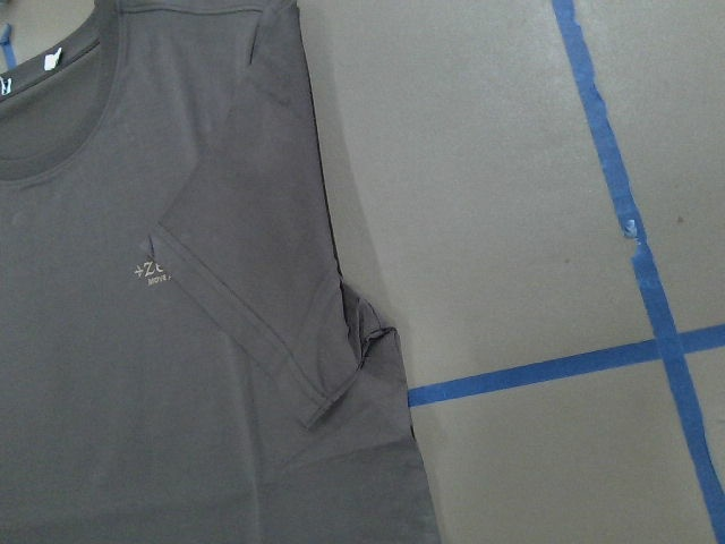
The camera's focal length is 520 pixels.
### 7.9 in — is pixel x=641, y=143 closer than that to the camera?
No.

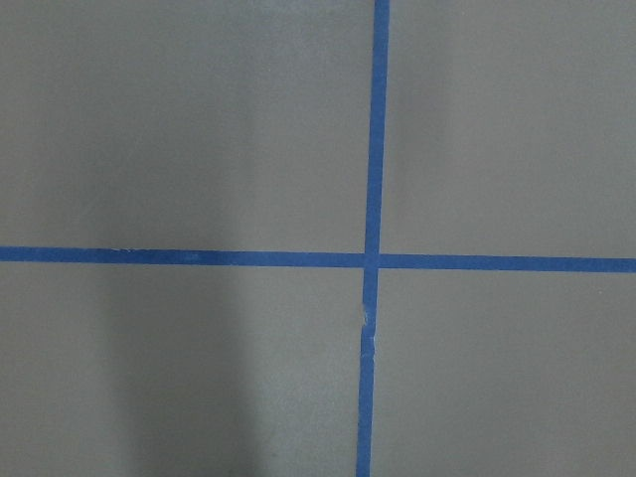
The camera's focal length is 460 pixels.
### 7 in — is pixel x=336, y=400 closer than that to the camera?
No.

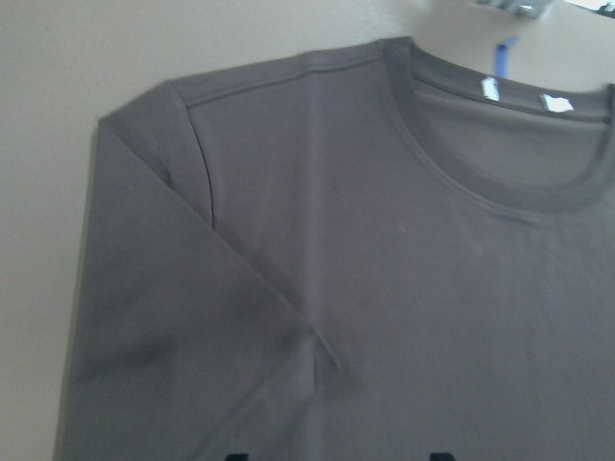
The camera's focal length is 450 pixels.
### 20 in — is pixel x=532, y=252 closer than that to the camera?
Yes.

